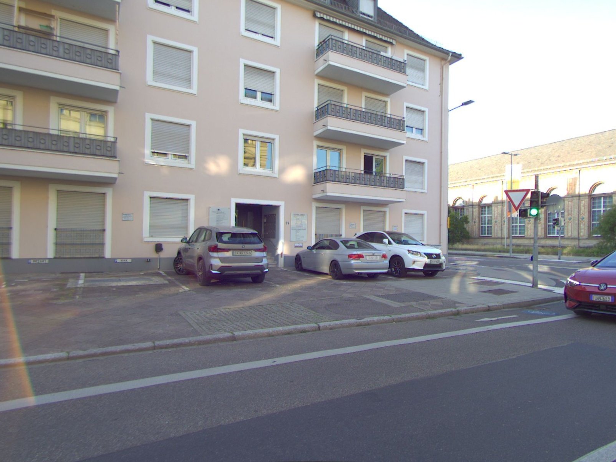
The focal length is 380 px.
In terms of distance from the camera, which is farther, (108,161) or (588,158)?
(588,158)

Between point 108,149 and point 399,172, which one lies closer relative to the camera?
point 108,149

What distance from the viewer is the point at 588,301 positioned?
773 cm

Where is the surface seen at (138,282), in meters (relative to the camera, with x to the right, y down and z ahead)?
(-4.46, 1.31, 10.09)

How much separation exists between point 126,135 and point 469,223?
5279 centimetres

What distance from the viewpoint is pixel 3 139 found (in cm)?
1071

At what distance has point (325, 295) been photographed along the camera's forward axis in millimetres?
9228

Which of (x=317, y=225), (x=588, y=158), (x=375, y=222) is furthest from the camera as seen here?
(x=588, y=158)

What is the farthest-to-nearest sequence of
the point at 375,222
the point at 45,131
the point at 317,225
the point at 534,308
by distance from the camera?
1. the point at 375,222
2. the point at 317,225
3. the point at 45,131
4. the point at 534,308

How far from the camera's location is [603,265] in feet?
26.4

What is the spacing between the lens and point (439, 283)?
1185cm

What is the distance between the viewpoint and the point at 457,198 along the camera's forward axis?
59.0m

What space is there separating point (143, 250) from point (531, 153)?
54.4m

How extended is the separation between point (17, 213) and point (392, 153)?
50.6 feet

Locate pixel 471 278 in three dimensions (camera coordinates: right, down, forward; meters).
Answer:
(5.78, 1.63, 13.22)

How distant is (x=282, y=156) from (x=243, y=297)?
8.62 metres

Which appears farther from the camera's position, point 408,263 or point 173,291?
point 408,263

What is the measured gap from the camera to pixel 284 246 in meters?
16.2

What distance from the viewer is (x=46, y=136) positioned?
11169 millimetres

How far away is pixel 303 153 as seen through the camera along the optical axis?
54.6 ft

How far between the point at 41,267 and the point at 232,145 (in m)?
7.56

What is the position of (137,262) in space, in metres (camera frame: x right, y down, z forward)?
(-5.96, 1.05, 13.40)

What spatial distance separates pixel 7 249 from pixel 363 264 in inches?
429
